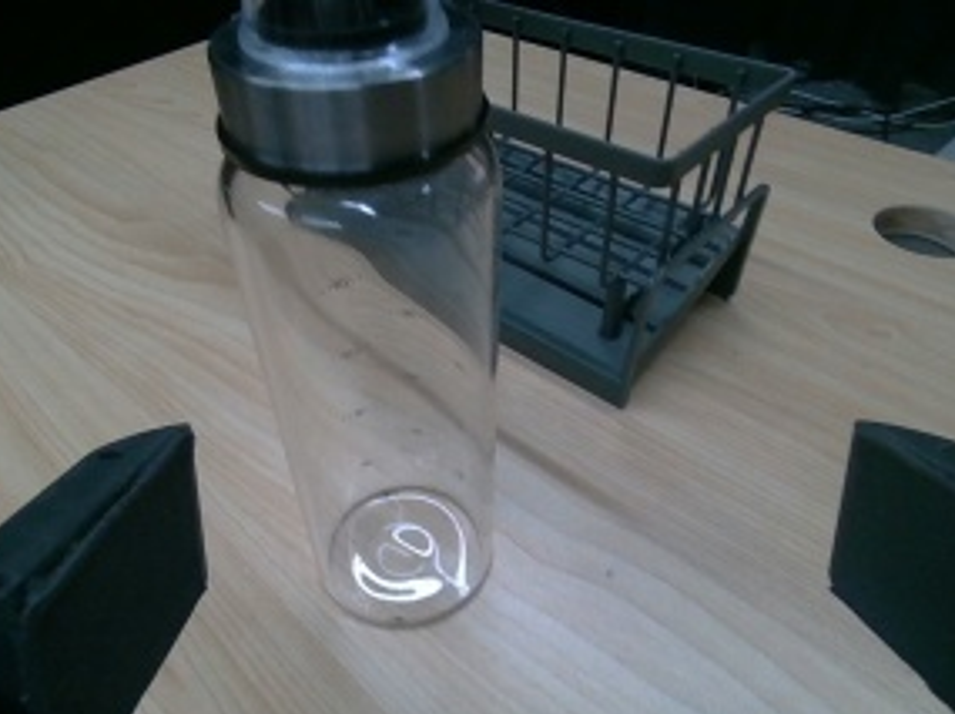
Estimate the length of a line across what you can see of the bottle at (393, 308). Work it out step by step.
True size ≈ 5.2 cm
Endpoints: (251, 319), (495, 301)
Apparent size = sqrt((495 - 251)^2 + (319 - 301)^2) = 245 px
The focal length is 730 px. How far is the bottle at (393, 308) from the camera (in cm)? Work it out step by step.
Distance from the camera = focal length * true size / apparent size = 730 * 5.2 / 245 = 15.5 cm
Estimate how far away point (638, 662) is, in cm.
21.5
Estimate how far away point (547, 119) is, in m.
0.479
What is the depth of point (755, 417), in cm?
28.3
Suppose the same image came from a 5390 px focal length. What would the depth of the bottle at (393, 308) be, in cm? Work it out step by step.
Distance from the camera = focal length * true size / apparent size = 5390 * 5.2 / 245 = 114.4 cm
